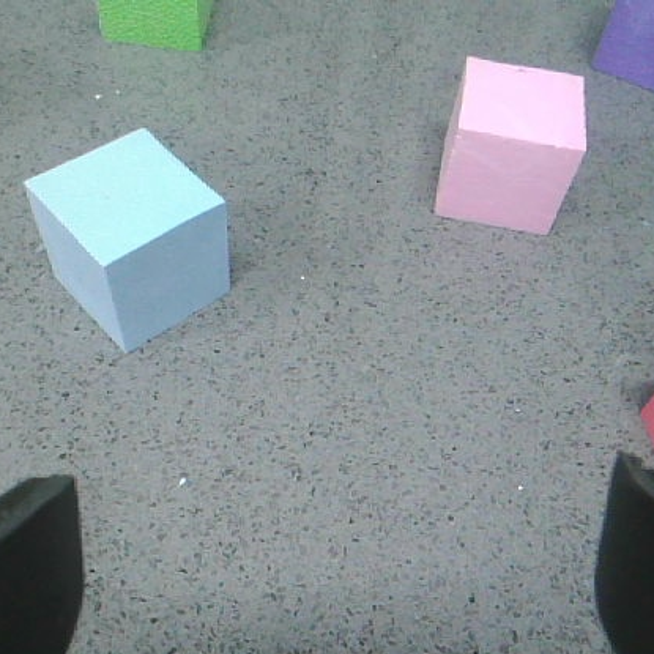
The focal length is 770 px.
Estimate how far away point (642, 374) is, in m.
0.37
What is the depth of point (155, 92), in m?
0.46
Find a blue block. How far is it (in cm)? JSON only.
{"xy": [130, 224], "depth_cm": 31.6}
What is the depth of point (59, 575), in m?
0.09
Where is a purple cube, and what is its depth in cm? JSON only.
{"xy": [651, 43], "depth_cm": 48.2}
